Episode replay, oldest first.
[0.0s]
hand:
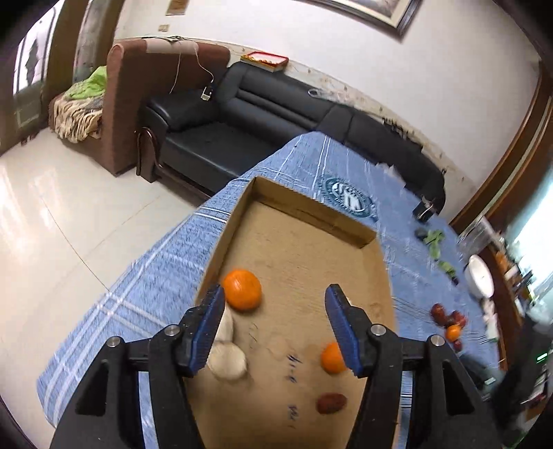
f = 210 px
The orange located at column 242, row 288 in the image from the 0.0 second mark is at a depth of seventeen centimetres.
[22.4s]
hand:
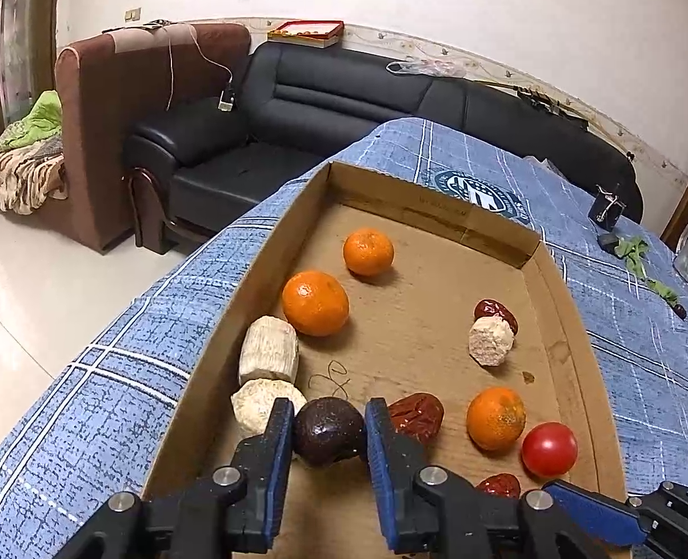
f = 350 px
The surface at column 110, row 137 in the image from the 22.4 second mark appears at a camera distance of one hundred three centimetres.
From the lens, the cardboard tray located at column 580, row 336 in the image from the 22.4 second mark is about nineteen centimetres away.
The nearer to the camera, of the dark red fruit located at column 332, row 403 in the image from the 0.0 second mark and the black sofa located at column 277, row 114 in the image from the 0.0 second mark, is the dark red fruit.
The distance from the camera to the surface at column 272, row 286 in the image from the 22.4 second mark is nineteen centimetres.
